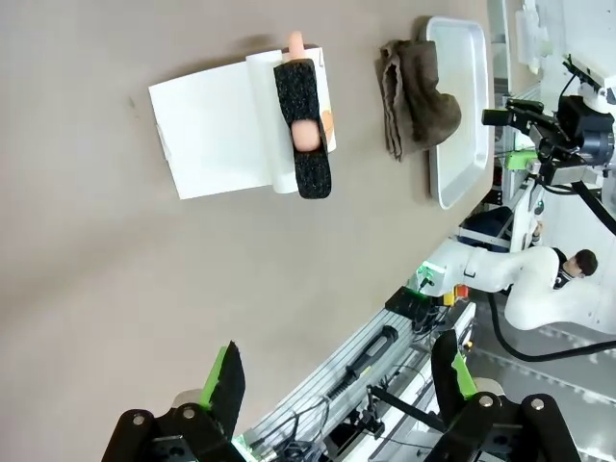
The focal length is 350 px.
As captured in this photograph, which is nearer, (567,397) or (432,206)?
(432,206)

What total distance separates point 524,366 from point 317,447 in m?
2.84

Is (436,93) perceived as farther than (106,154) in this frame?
Yes

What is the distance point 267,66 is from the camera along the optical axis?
216mm

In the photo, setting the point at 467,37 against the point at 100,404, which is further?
the point at 467,37

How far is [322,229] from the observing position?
44.0 centimetres

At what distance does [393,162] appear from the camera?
0.52m

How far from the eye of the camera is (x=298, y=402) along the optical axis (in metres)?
0.75

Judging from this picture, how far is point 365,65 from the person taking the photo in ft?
1.35

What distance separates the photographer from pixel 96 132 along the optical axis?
21.9 cm

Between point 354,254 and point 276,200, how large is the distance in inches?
7.06

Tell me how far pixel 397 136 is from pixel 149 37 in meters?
0.37

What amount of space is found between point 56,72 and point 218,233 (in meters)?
0.21

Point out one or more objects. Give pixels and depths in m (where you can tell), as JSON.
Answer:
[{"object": "tray", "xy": [462, 107]}, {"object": "cloth", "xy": [416, 94], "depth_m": 0.462}]

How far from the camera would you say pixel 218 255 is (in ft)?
1.10

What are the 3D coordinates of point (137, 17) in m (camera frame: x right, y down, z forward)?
(-0.142, -0.185, 0.208)

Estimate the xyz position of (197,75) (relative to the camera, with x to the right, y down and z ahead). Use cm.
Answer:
(-9.0, -13.3, 23.3)

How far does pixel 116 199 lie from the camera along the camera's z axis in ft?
0.81
